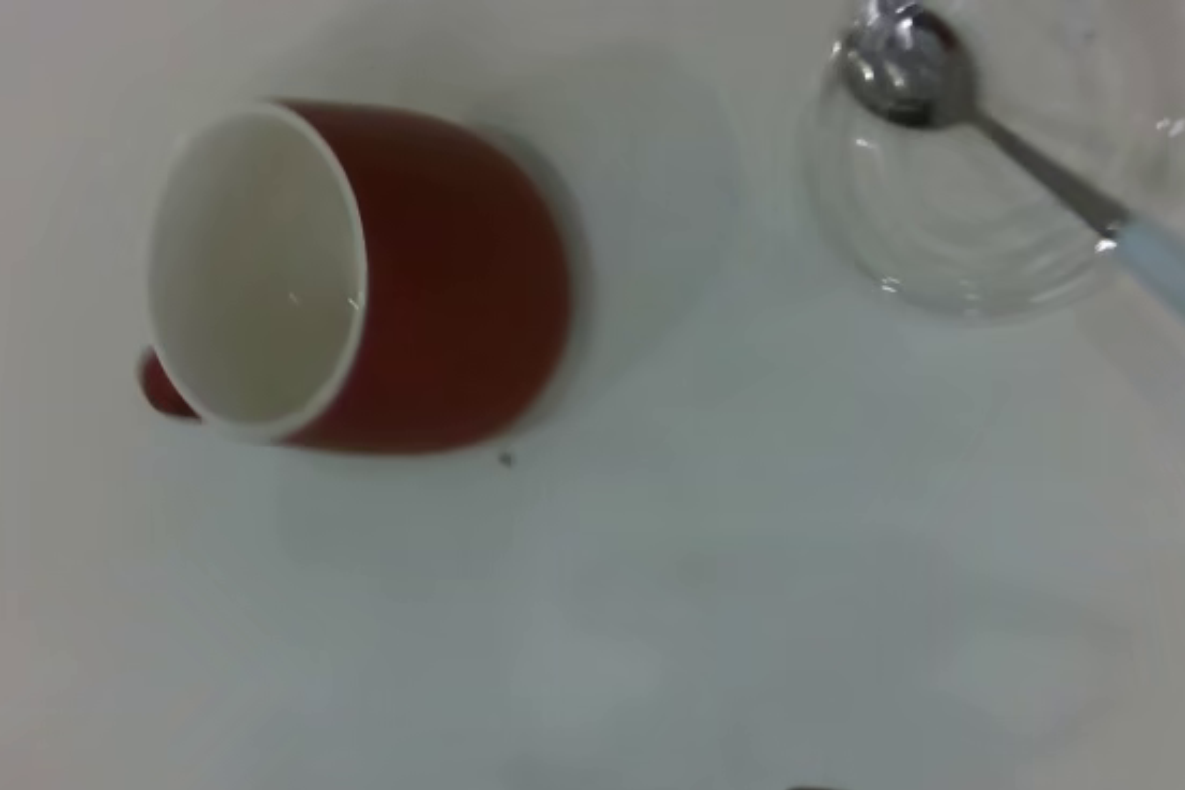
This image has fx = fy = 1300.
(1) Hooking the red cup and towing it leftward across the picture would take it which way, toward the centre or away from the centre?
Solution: away from the centre
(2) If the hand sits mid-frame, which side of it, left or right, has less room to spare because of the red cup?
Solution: left
